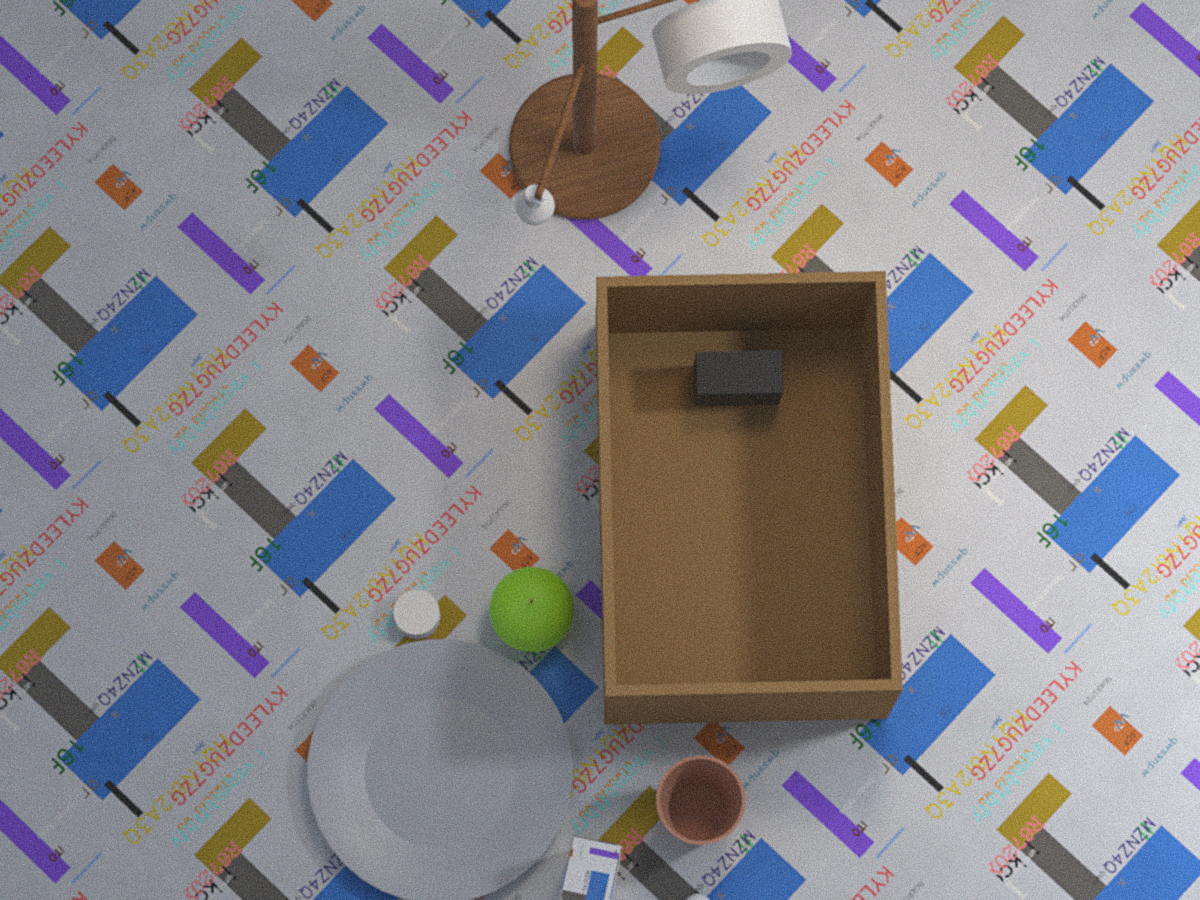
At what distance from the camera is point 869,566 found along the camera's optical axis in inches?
132.11

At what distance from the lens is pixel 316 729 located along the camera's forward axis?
129.98 inches

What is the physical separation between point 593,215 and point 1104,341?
49.6 cm

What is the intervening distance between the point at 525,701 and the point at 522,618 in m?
0.087

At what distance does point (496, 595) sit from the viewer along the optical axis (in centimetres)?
329.4

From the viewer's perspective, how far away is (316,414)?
338.8cm

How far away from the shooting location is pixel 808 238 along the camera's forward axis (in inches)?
134.98

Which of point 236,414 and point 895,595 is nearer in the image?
point 895,595

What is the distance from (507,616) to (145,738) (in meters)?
0.354

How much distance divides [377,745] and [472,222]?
50.7cm

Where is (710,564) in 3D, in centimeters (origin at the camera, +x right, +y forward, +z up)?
(10.3, 335.5, -10.6)

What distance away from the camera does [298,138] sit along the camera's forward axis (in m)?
3.448

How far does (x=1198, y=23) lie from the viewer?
3478 millimetres

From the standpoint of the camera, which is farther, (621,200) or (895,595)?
(621,200)

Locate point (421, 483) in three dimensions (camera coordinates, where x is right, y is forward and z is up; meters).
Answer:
(-0.167, 3.374, -0.031)

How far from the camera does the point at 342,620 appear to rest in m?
3.345

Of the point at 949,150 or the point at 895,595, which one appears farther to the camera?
the point at 949,150

